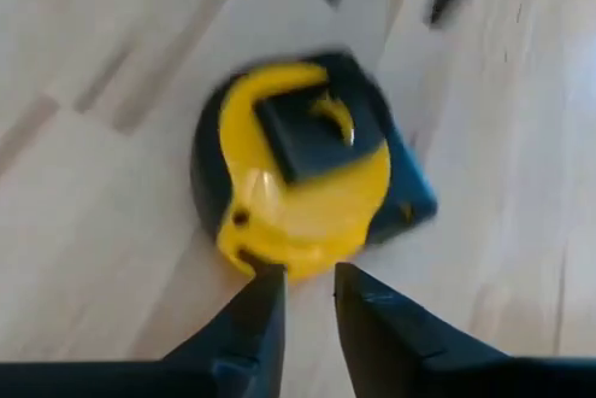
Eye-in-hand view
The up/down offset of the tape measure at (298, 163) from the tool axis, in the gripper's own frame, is 2.7 centimeters up.
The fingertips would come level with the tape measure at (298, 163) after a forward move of 2.3 centimeters.
